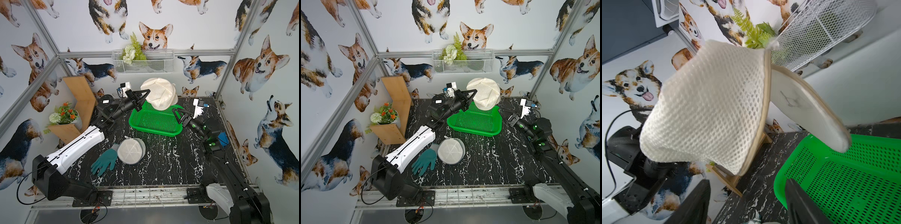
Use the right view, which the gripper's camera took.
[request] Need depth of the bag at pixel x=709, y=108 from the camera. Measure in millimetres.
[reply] Maybe 113 mm.
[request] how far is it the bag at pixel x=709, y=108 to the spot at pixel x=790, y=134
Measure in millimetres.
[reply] approx 723 mm
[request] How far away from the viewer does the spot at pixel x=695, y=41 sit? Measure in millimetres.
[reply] Somewhere near 818 mm.
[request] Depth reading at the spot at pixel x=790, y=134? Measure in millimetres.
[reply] That's 769 mm.
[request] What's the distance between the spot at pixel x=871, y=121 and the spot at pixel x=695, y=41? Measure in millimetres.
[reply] 1003 mm
